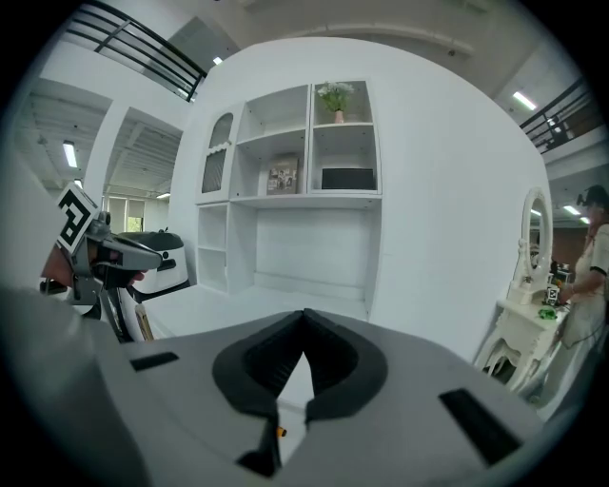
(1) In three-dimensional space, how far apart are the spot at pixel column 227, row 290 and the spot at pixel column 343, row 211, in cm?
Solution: 74.4cm
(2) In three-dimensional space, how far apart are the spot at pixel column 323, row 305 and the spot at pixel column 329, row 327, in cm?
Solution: 63.5cm
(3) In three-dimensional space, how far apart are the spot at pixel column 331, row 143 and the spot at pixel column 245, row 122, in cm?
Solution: 52.0cm
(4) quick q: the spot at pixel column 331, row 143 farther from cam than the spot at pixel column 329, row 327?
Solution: yes
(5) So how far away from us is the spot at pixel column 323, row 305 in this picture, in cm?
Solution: 65.9cm
